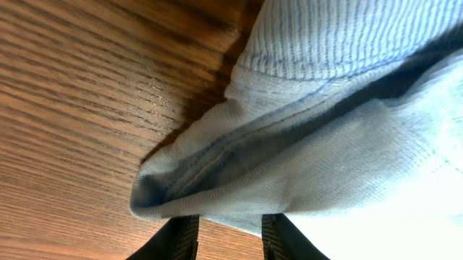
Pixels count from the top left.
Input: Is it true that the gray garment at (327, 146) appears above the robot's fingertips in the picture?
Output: yes
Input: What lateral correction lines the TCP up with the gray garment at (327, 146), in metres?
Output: 0.029 right
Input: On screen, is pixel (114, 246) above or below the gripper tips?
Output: below
